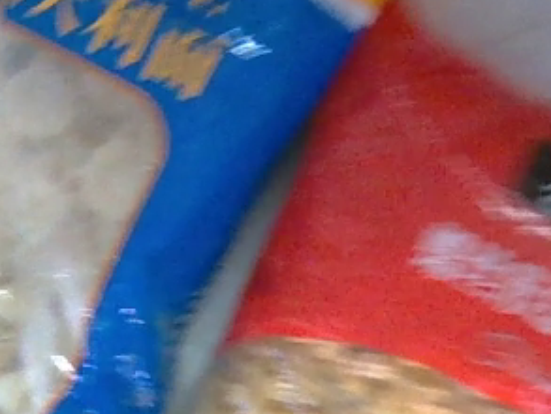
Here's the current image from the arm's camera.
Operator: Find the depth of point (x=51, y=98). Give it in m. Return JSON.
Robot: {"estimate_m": 0.21}
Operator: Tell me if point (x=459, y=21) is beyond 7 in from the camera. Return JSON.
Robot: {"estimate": true}
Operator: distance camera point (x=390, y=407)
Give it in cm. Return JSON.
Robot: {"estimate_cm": 19}
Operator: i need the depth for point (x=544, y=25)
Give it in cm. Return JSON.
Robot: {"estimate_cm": 23}
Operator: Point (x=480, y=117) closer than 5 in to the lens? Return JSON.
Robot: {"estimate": false}
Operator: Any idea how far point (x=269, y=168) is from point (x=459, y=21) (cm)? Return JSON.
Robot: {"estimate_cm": 8}
